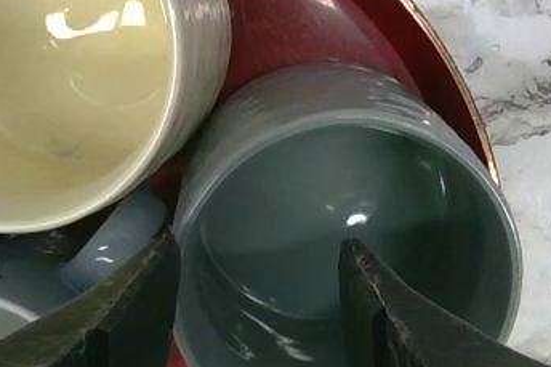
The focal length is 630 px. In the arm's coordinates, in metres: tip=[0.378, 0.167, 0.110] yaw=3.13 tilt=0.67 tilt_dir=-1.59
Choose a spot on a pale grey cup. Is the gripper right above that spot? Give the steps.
Pale grey cup: pixel (321, 154)
Spot straight below the gripper: (265, 186)
Gap right in the picture ≈ 0.019 m
Gap up in the picture ≈ 0.010 m
Picture right, in the arm's axes = (cos(yaw), sin(yaw)) = (cos(3.13), sin(3.13)) = (-1.000, 0.012)
Picture up, in the arm's axes = (-sin(yaw), cos(yaw)) = (-0.012, -1.000)
Move = gap right × picture right + gap up × picture up = 0.019 × (-1.000, 0.012) + 0.010 × (-0.012, -1.000) = (-0.019, -0.010) m
Target = tip + move = (0.378, 0.167) + (-0.019, -0.010) = (0.359, 0.157) m
Length of the move = √((-0.019)² + (-0.010)²) = 0.021 m
Lined up (within 0.02 m)? 0.021 ≥ 0.02, so no
